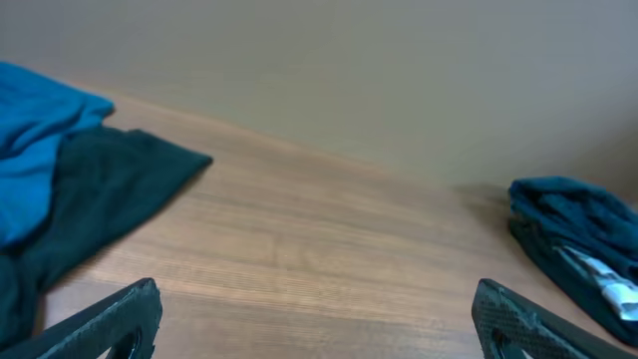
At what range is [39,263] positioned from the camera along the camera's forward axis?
244mm

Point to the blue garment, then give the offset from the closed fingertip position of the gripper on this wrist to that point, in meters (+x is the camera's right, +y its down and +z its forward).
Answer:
(41, 150), offset (-0.279, -0.064, 0.226)

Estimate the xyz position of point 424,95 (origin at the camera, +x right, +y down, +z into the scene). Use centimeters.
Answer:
(20.0, -16.2, 61.8)

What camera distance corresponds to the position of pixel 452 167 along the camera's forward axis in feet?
2.360

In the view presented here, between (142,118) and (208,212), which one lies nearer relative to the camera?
(208,212)

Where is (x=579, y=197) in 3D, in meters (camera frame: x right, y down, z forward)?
(0.469, 0.032, 0.577)

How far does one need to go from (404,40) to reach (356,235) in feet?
1.150

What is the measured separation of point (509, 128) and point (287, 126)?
0.470 meters

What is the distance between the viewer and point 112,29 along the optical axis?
19.50 inches

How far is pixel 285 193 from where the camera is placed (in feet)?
1.556

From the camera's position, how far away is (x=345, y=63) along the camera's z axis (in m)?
0.567

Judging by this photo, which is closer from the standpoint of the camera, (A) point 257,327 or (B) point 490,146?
(A) point 257,327

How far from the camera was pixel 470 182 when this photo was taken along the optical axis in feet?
2.464

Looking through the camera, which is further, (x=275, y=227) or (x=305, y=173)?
(x=305, y=173)

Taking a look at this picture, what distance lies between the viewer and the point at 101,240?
0.925ft

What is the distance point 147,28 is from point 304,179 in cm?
34.1

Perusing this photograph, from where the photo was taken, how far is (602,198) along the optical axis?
21.70 inches

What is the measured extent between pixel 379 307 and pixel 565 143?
65.4 centimetres
